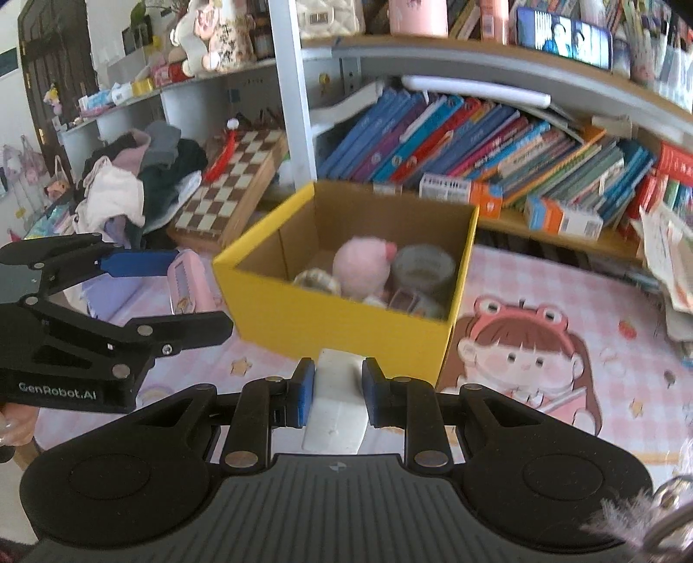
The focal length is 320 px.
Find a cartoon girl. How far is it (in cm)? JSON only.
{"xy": [523, 352], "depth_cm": 33.1}
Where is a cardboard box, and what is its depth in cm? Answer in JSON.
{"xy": [294, 321], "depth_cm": 30.3}
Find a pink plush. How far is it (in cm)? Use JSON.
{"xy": [362, 260], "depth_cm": 37.0}
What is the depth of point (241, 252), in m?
0.34
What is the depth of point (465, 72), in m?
0.52
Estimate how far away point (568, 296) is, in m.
0.39
